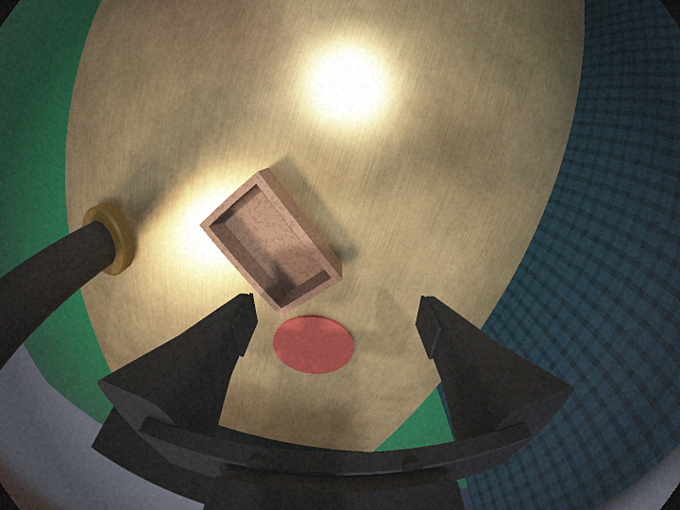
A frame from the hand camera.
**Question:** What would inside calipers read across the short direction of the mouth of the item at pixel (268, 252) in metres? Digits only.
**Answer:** 0.057

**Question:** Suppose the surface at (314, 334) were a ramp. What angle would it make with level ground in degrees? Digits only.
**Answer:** 0

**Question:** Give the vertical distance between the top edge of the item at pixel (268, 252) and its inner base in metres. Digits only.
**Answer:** 0.025

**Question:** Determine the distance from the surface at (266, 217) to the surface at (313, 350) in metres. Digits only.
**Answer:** 0.166

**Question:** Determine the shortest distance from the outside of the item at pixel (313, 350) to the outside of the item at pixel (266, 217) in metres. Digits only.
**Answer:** 0.026

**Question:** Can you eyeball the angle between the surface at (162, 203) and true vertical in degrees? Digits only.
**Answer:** 90

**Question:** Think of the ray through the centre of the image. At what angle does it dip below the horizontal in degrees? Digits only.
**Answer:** 65

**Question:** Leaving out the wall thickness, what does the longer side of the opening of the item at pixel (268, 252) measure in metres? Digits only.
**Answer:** 0.098

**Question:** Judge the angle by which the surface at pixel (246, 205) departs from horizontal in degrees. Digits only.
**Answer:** 1

